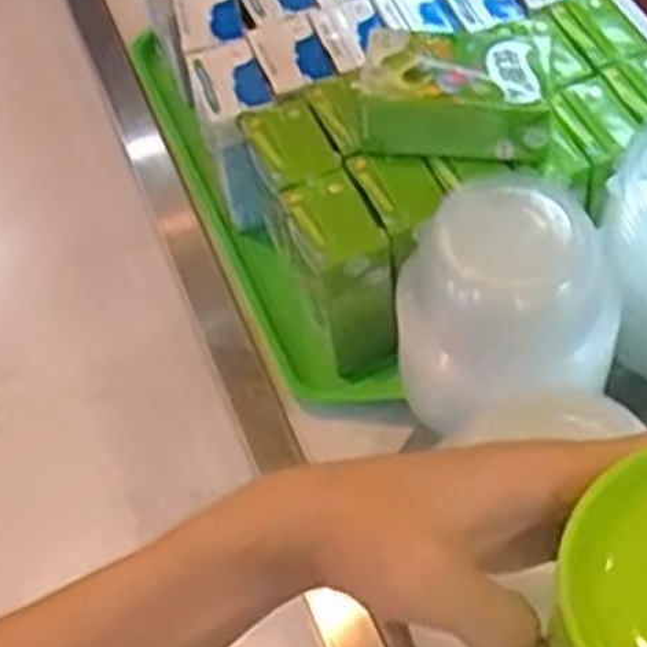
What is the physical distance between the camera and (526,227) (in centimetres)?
53.0

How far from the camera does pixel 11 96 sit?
1047 mm

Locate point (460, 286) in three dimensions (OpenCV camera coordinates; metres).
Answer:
(0.069, -0.019, 0.543)

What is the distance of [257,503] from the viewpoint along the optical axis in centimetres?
36.7

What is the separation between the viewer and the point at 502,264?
21.10 inches

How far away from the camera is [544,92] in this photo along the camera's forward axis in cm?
59.0

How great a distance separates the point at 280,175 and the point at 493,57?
0.14 metres

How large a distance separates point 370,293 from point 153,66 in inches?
11.91

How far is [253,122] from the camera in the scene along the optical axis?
649mm

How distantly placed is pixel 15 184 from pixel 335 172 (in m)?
0.60

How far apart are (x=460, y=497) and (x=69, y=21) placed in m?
0.79

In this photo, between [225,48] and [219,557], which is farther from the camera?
[225,48]

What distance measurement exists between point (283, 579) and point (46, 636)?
79 millimetres

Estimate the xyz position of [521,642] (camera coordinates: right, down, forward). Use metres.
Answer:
(0.059, 0.094, 0.324)

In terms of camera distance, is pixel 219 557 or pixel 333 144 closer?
pixel 219 557

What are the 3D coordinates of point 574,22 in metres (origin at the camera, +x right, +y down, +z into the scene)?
(0.158, -0.190, 0.671)

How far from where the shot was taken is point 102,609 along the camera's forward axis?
36.2cm

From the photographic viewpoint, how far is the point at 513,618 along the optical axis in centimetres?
32.0

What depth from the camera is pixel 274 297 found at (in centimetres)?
70.8

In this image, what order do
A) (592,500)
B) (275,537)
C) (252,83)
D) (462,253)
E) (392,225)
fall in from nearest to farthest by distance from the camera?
(592,500) → (275,537) → (462,253) → (392,225) → (252,83)

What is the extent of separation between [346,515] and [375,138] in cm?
29.7

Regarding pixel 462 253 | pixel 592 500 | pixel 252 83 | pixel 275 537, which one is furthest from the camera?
pixel 252 83
